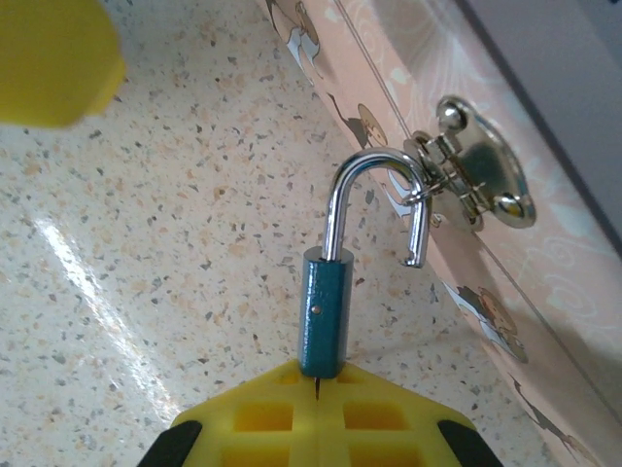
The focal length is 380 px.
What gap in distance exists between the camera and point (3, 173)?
12.9 cm

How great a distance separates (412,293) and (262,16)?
0.361 ft

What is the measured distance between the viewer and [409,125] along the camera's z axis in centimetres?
7.6

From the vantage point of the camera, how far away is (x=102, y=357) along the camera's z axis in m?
0.129

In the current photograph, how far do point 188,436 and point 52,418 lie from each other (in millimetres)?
102

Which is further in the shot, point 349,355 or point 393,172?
point 349,355

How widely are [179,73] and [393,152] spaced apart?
0.093m

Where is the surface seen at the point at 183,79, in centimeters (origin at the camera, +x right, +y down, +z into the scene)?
(-4.5, -5.5, 13.1)

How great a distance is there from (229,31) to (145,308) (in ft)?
0.329

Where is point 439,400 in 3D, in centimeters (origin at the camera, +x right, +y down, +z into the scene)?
(4.4, 5.7, 13.2)

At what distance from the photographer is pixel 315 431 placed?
6.1 centimetres

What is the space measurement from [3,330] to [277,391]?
0.112 metres

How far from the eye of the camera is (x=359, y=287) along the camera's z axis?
0.132 meters

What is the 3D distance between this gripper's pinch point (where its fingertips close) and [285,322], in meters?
0.040

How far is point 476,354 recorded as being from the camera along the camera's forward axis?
0.133 metres

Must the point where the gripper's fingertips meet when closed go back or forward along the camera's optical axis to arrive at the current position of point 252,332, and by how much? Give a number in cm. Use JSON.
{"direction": "forward", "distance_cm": 3.7}

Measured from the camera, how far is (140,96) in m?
0.130

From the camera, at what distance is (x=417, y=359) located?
13.2 cm

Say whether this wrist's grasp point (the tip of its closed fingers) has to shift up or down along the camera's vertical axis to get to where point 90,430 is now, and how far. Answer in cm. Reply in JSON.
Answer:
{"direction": "down", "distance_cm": 3.1}

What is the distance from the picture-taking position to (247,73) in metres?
0.132

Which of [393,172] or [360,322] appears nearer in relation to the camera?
[393,172]

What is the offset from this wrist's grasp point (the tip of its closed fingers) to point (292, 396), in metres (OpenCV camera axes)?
(-0.005, -0.004, -0.021)

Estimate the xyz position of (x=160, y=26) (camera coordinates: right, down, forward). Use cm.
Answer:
(-5.3, -7.3, 13.1)

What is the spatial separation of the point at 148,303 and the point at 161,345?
0.015 metres
